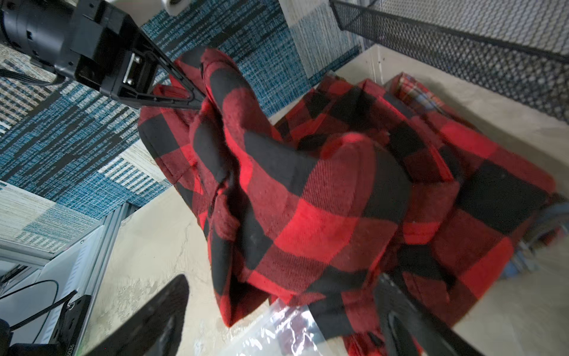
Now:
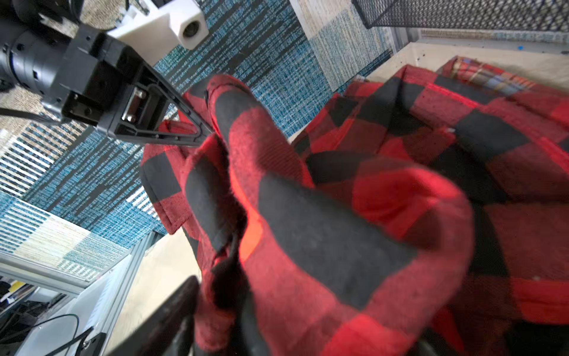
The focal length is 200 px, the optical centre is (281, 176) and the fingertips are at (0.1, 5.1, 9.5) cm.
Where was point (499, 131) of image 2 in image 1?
[412, 138]
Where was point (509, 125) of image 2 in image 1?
[418, 135]
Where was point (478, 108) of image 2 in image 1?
[405, 120]
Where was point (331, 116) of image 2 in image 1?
[308, 108]
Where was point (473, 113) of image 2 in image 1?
[401, 123]
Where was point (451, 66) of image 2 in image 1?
[398, 80]
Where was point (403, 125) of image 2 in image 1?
[360, 125]
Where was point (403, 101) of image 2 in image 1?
[361, 106]
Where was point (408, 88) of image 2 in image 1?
[366, 97]
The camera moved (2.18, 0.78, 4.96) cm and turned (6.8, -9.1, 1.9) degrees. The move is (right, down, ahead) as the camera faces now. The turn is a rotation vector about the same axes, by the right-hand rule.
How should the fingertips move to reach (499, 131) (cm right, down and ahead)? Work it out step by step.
In image 1: (412, 138)
Lens distortion: small
Corrected for the turn = (412, 138) rotated by (-6.8, 9.1, -1.9) degrees = (459, 154)
Shift in x = 459 - 499 = -40 px
Pixels from centre = 459 - 281 = 178 px
Depth = (focal length × move right - pixels from centre × move ahead) / shift = (200 × 2.18 - 178 × 4.96) / (-40) = (436 - 882.88) / (-40) = -446.88 / (-40) = 11.2 cm
Right of the camera ≈ 12.3 cm
Down from the camera ≈ -2.3 cm
Offset = (right, down, depth) - fingertips = (12.3, -2.3, 11.2) - (0.1, 5.1, 9.5) = (12.2, -7.4, 1.7) cm
Would the fingertips close on that exact spot? no
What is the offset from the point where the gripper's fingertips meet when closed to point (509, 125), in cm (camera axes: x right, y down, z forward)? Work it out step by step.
In image 1: (418, 135)
Lens distortion: small
Corrected for the turn = (418, 135) rotated by (-6.8, 9.1, -1.9) degrees = (466, 150)
Shift in x = 466 - 509 = -43 px
Pixels from centre = 466 - 281 = 185 px
Depth = (focal length × move right - pixels from centre × move ahead) / shift = (200 × 2.18 - 185 × 4.96) / (-43) = (436 - 917.6) / (-43) = -481.6 / (-43) = 11.2 cm
Right of the camera ≈ 12.8 cm
Down from the camera ≈ -2.7 cm
Offset = (right, down, depth) - fingertips = (12.8, -2.7, 11.2) - (0.1, 5.1, 9.5) = (12.7, -7.8, 1.7) cm
Would the fingertips close on that exact spot? no
